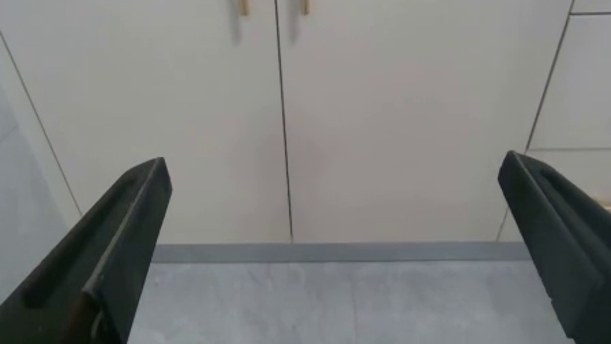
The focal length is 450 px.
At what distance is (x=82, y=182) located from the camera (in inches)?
31.47

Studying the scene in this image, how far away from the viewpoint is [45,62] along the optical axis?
666 mm

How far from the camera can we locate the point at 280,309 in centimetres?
91.0

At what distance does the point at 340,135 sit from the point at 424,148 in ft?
0.49

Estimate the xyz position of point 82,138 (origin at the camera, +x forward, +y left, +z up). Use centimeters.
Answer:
(74.6, 37.4, 5.6)

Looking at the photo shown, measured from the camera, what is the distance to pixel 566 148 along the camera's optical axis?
776mm

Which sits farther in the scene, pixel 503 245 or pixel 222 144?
pixel 503 245

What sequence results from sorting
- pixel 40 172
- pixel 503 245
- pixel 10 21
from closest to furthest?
pixel 10 21
pixel 40 172
pixel 503 245

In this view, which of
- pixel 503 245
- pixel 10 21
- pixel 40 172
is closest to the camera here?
pixel 10 21

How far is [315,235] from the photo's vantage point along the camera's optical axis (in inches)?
35.44

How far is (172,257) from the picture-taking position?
99.4 cm

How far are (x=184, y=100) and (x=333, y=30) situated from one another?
0.26 metres

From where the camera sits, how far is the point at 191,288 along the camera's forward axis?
37.40 inches

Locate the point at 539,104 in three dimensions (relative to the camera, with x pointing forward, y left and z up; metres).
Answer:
(0.722, -0.380, 0.109)

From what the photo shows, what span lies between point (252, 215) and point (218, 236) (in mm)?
93

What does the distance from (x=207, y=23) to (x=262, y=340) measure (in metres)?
0.58

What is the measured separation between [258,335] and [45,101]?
561 mm

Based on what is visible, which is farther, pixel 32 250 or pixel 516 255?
pixel 516 255

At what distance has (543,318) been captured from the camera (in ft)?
2.88

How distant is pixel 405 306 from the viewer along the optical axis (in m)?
0.91

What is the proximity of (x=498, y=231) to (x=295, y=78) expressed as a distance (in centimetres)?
52.3

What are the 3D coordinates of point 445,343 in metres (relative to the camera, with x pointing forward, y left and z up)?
(0.845, -0.271, -0.332)
